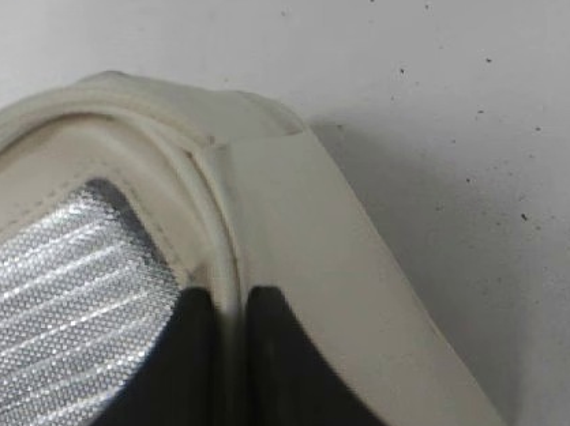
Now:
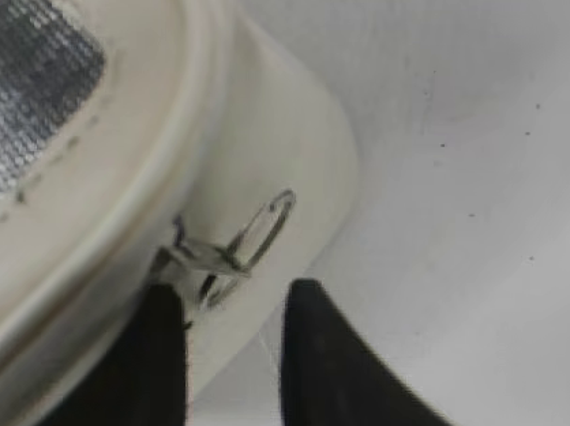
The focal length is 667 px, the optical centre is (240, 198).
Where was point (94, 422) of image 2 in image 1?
on the gripper
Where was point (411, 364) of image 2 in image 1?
out of view
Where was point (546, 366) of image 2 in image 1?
out of view
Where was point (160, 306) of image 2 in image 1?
on the gripper
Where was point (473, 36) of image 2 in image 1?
out of view
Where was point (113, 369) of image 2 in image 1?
on the gripper
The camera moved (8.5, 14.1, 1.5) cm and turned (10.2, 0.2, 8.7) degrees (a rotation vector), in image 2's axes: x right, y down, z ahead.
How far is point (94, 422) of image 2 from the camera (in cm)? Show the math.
Same point in image 1: it moves with the camera, so can't triangulate
Estimated depth ≈ 7.7 cm
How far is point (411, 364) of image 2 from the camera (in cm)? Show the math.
Same point in image 1: out of view, so can't triangulate
Estimated depth ≈ 20.0 cm
